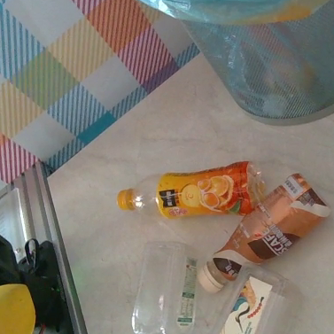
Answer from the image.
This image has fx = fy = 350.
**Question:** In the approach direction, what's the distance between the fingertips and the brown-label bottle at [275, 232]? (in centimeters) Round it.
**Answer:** 23

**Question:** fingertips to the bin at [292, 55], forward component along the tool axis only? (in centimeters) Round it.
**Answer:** 32

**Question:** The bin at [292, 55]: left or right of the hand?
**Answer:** right

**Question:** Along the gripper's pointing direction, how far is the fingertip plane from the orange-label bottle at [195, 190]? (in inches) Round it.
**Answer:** 12

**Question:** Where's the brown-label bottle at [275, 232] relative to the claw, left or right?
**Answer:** right

